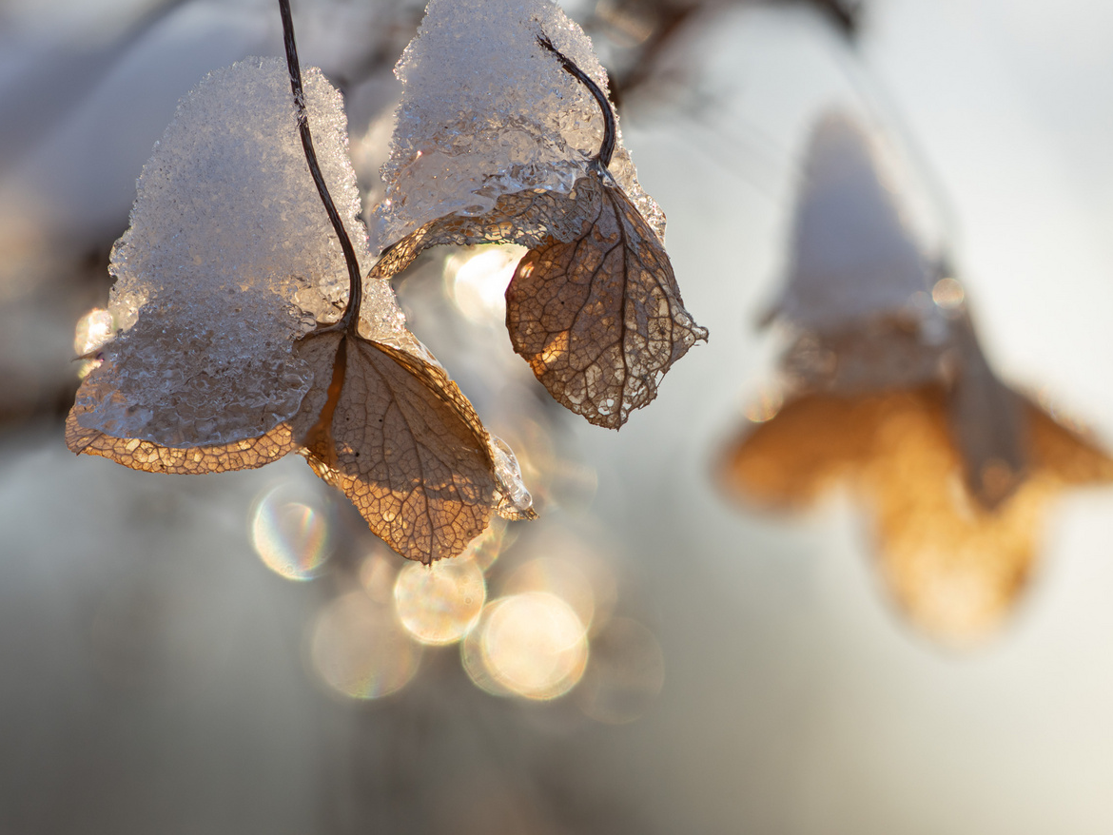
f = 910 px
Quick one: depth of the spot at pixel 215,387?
The spot at pixel 215,387 sits about 55 mm away.
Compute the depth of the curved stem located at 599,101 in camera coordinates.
It's about 60 mm away.
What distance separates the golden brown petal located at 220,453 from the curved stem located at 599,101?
Around 32 mm.
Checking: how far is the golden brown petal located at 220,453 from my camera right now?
The golden brown petal located at 220,453 sits about 55 mm away.
